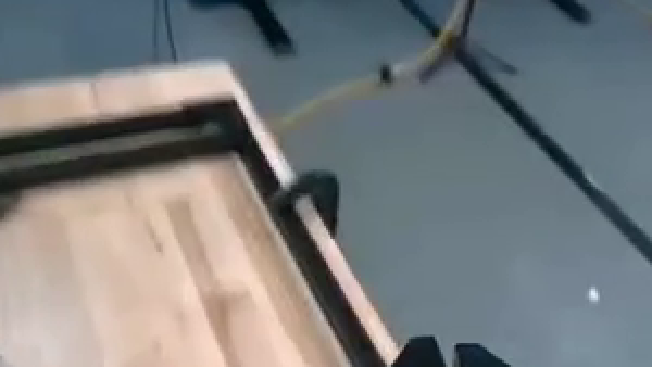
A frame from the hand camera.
What is the depth value of the spot at pixel (x=455, y=31)? No need to be exact. Answer: I'd say 2.8 meters.
If I drew a straight line from the spot at pixel (x=94, y=166) to the spot at pixel (x=55, y=35), how long would it be? No need to be exact. Answer: Around 2.0 meters, point to point.
Tell me how far into the scene the spot at pixel (x=94, y=166) sits, measured from the camera. No need to be exact. Answer: The camera is 0.7 meters from the spot at pixel (x=94, y=166).
Quick one: the spot at pixel (x=409, y=105) nearer the lens than the spot at pixel (x=466, y=309)? Answer: no
